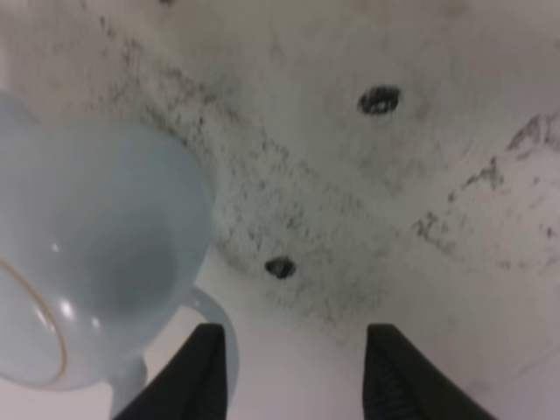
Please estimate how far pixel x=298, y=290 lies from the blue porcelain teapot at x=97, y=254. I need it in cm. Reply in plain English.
The direct distance between pixel x=298, y=290 and the blue porcelain teapot at x=97, y=254 works out to 7.7 cm.
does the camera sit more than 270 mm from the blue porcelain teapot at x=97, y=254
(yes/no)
no
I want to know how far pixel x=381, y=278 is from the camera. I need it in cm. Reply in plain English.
The range from the camera to pixel x=381, y=278 is 17.2 cm.
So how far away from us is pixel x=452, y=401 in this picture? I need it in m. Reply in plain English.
The distance from the camera to pixel x=452, y=401 is 0.087 m.
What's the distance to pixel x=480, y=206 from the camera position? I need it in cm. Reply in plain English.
Seen from the camera, pixel x=480, y=206 lies at a depth of 14.7 cm.
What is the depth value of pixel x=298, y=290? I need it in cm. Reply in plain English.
Pixel x=298, y=290 lies at roughly 18.8 cm from the camera.
